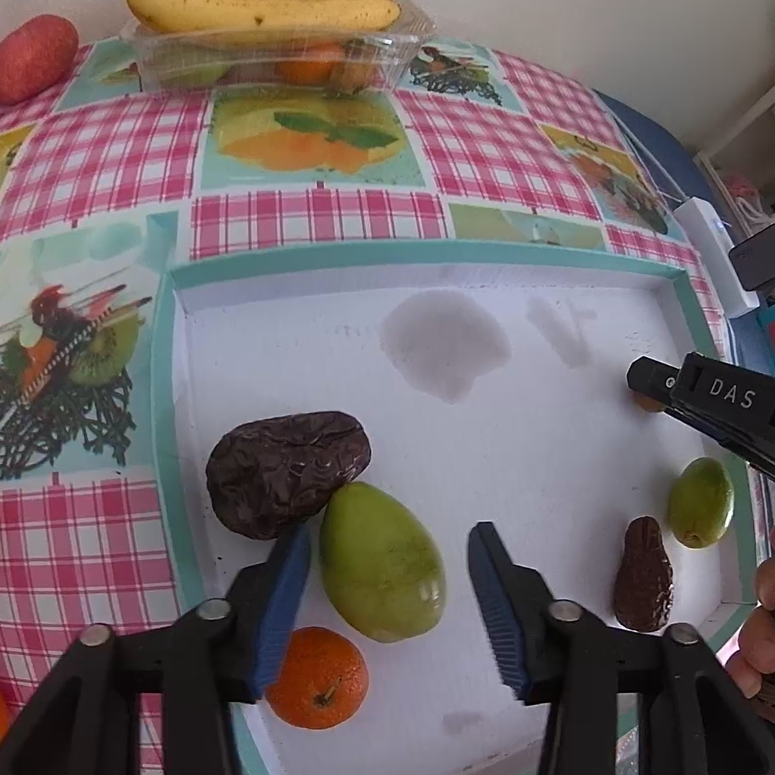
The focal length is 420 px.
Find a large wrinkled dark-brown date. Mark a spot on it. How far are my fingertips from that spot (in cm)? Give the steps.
Where the fingertips would meet: at (383, 529), depth ≈ 13.1 cm
Large wrinkled dark-brown date: at (286, 473), depth ≈ 11.5 cm
Ahead = object depth - fingertip depth = 11.5 - 13.1 = -1.6 cm
Right of the fingertips ≈ -2.7 cm
Down from the fingertips ≈ -2.0 cm
Distance = sqrt(ahead^2 + right^2 + down^2) = sqrt((-1.6)^2 + (-2.7)^2 + (-2.0)^2) = 3.7 cm
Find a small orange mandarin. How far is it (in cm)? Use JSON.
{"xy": [318, 678], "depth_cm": 10.5}
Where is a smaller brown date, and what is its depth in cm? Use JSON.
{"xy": [643, 578], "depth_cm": 14.8}
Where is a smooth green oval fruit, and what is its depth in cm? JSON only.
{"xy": [382, 564], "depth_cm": 10.8}
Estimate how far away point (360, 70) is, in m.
0.183
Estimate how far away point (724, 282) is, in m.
0.257
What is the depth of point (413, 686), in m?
0.137
